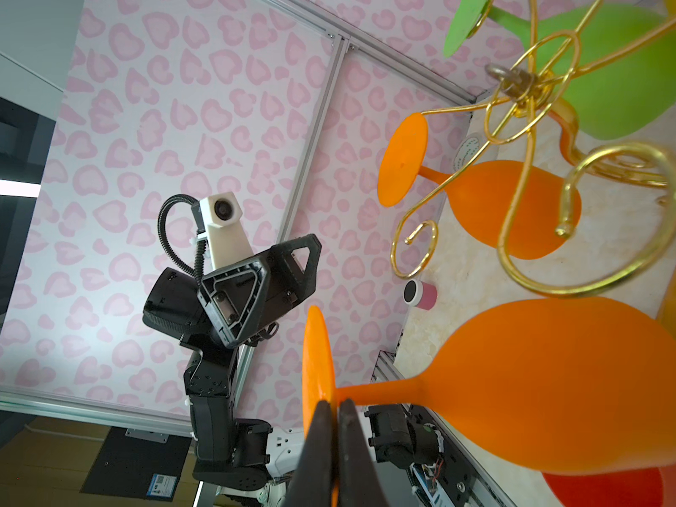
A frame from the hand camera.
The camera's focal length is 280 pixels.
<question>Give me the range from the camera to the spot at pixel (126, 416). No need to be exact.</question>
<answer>around 69 cm</answer>
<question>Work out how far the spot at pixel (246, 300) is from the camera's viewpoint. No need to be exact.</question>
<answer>around 26 cm</answer>
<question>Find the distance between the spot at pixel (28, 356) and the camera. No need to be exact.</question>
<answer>around 65 cm</answer>
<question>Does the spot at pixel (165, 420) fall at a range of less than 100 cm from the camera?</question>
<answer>yes</answer>
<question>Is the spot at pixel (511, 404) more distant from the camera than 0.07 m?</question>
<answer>yes</answer>
